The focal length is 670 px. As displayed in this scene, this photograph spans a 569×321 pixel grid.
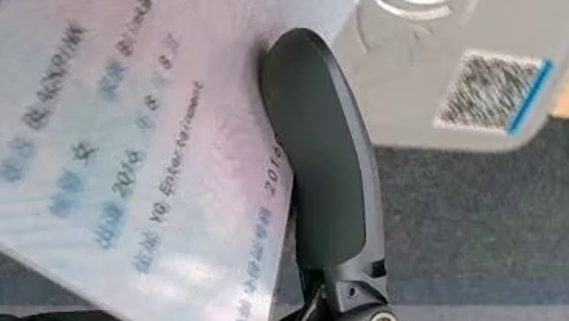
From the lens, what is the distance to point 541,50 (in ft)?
0.506

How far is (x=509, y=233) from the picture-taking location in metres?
1.534

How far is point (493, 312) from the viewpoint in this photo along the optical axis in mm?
1784

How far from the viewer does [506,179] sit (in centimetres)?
139.5

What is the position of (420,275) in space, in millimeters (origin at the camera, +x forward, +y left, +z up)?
(1590, -334, -280)

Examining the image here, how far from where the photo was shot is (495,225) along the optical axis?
150.4 centimetres

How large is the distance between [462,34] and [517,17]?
0.013 metres

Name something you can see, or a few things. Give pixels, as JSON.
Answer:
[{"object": "pale ID card", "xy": [112, 171]}]

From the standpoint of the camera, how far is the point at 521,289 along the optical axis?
1726mm

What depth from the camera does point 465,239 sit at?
152.2 centimetres

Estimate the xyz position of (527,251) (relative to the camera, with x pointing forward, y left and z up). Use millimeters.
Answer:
(1606, -606, -227)

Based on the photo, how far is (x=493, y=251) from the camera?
5.170 feet
